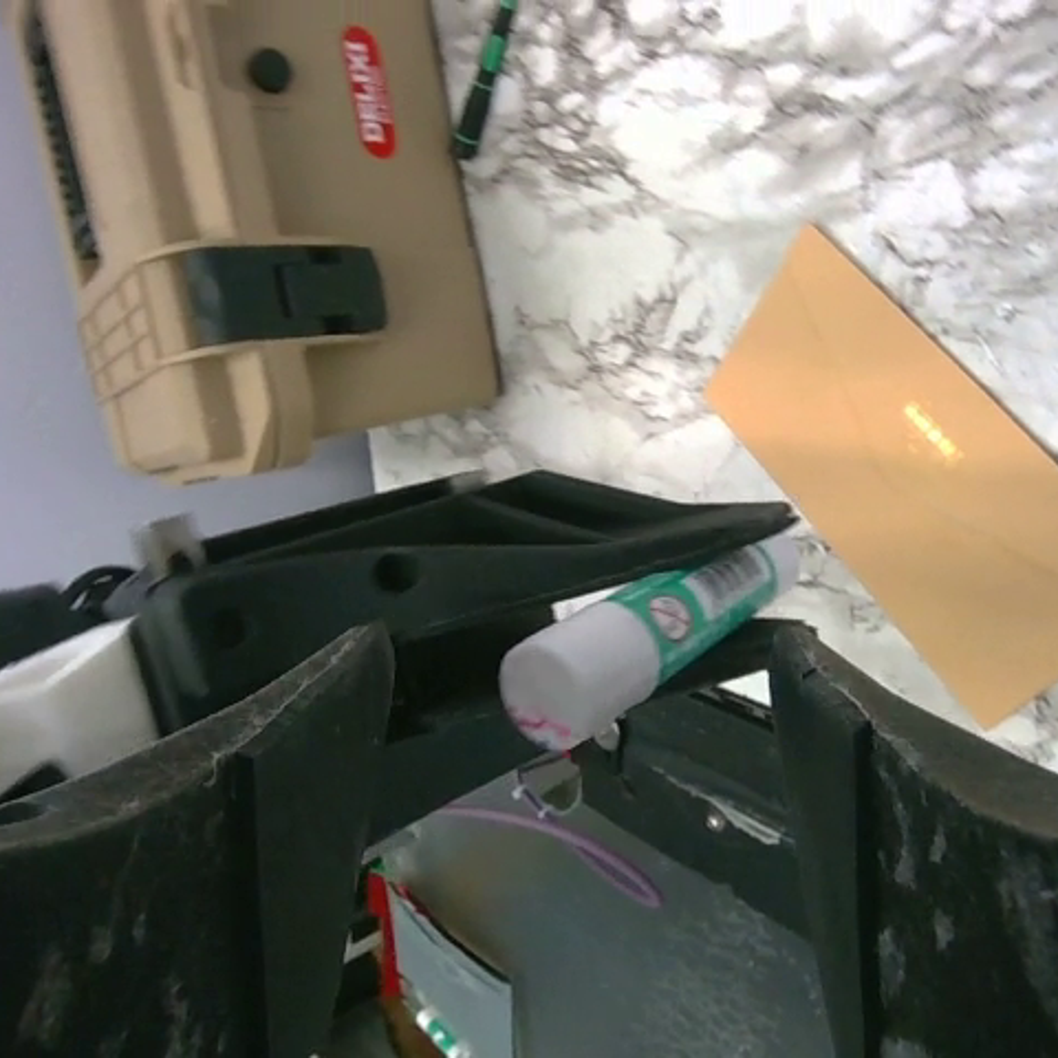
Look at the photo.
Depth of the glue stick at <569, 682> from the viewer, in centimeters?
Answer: 14.3 cm
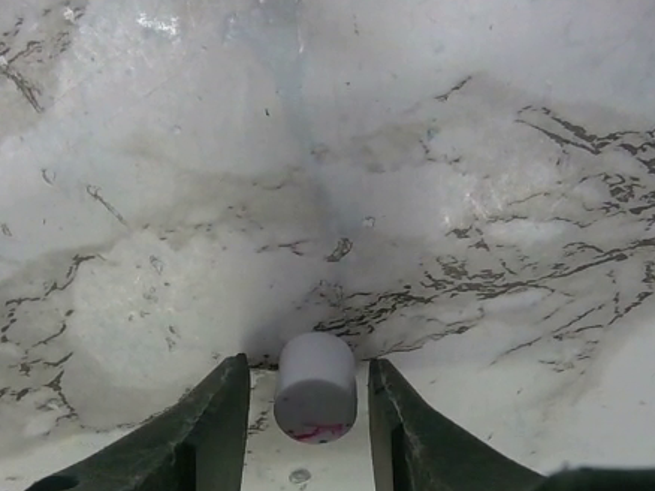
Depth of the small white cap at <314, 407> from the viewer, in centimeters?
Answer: 13.7 cm
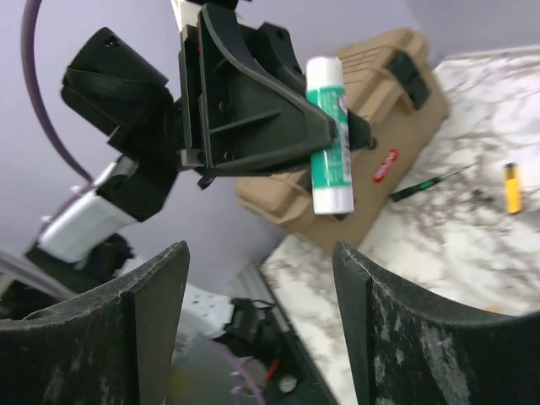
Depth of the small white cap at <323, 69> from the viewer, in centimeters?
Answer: 15.1 cm
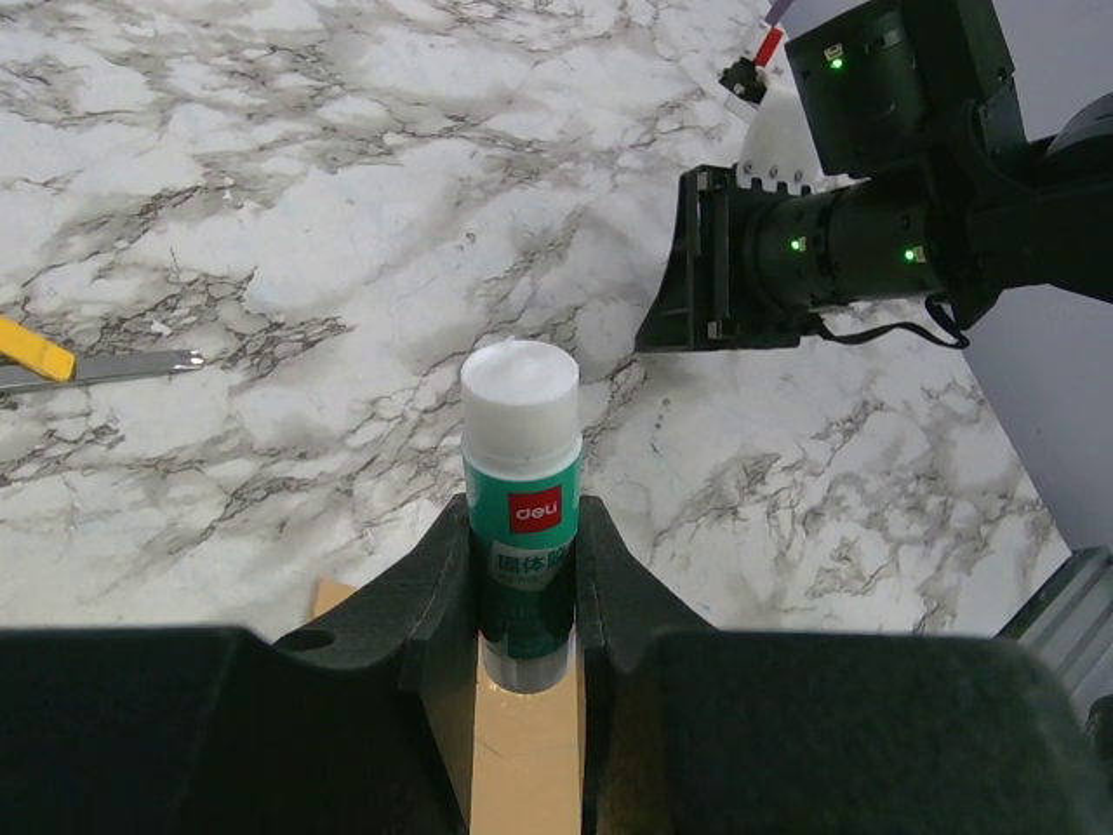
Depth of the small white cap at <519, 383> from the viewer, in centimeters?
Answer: 9.7 cm
